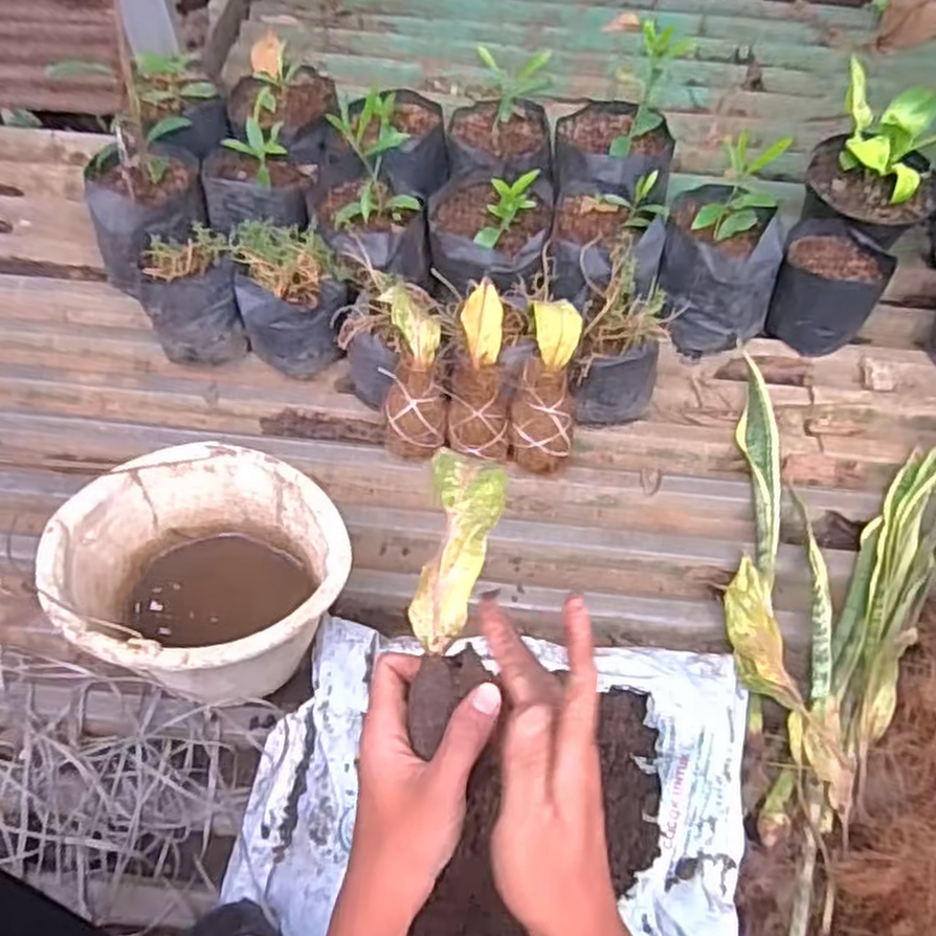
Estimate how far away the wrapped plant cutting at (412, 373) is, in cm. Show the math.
Edge pixels: (413, 285), (414, 459)
Actual size ≈ 20.2 cm
Size in the image = √((414 - 413)² + (459 - 285)²) = 174 px
Focal length ≈ 790 px
Distance = focal length · actual size / size in the image = 790 · 20.2 / 174 = 91.7 cm
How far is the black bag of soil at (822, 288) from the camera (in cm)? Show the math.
Edge pixels: (856, 229), (787, 347)
Actual size ≈ 18.3 cm
Size in the image = √((856 - 787)² + (347 - 229)²) = 137 px
Distance = focal length · actual size / size in the image = 790 · 18.3 / 137 = 105.5 cm
